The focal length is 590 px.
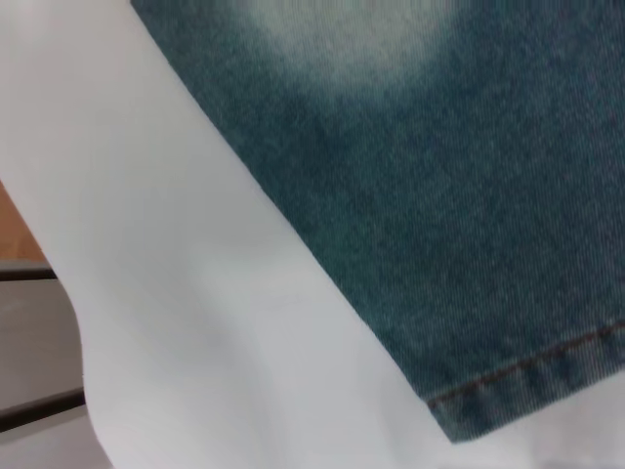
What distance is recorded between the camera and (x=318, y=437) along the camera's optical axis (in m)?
0.23

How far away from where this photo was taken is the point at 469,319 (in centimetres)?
21.3

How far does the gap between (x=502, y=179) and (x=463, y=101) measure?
0.03m

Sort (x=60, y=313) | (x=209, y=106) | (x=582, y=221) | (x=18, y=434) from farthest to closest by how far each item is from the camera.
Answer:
1. (x=60, y=313)
2. (x=18, y=434)
3. (x=209, y=106)
4. (x=582, y=221)

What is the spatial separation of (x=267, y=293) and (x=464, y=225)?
0.08 meters

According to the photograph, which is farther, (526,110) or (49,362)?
(49,362)

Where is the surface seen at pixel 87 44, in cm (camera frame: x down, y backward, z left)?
(-8.7, -27.1, 10.5)

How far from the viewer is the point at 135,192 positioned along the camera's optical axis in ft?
0.86

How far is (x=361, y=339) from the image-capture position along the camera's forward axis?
0.23 m

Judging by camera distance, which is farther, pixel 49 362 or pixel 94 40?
pixel 49 362

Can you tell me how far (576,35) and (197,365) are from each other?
0.625 ft

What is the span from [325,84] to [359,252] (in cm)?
6.8

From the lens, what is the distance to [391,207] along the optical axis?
0.738 ft

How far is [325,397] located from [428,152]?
10.2 centimetres

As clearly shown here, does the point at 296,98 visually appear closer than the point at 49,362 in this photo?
Yes

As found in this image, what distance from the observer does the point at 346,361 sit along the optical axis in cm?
22.8

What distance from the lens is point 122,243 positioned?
26.3 cm

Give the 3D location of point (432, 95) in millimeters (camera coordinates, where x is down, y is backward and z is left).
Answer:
(-52, -220, -42)

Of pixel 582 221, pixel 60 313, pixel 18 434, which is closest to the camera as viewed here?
pixel 582 221

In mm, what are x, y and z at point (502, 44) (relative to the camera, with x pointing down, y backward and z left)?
(-68, -211, -65)

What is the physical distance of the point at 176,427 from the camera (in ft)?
0.83

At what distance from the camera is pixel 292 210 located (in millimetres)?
237
